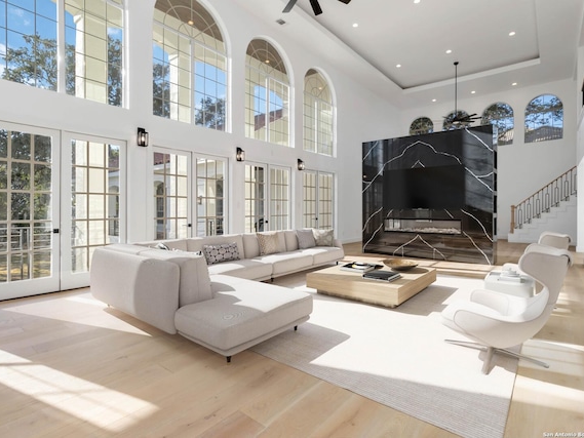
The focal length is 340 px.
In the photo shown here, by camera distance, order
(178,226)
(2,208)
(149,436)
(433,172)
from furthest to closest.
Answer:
(433,172) > (178,226) > (2,208) > (149,436)

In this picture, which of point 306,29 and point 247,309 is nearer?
point 247,309

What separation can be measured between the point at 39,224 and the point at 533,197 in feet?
42.7

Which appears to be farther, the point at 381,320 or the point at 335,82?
the point at 335,82

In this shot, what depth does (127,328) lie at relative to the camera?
10.9ft

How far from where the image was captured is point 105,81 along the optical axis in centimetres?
523

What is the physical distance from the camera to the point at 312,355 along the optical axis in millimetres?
2709

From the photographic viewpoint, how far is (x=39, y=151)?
4618mm

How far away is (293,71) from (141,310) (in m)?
7.04

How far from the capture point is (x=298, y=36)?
8055 mm

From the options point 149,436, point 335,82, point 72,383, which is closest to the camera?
point 149,436

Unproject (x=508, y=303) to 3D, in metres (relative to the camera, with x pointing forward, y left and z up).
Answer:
(2.76, -1.82, -0.71)

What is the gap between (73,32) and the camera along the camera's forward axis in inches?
194

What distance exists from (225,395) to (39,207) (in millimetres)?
4055

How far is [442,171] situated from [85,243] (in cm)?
695

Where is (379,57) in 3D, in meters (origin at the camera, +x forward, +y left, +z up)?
(9.41, -2.47, 4.56)

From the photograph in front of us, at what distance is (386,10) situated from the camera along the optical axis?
23.2 feet

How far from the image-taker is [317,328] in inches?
130

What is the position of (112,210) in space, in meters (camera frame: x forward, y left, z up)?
(5.34, 2.80, 0.13)

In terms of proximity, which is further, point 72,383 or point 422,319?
point 422,319

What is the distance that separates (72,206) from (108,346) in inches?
111

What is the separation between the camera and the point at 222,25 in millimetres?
6721

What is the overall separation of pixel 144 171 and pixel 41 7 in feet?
8.14
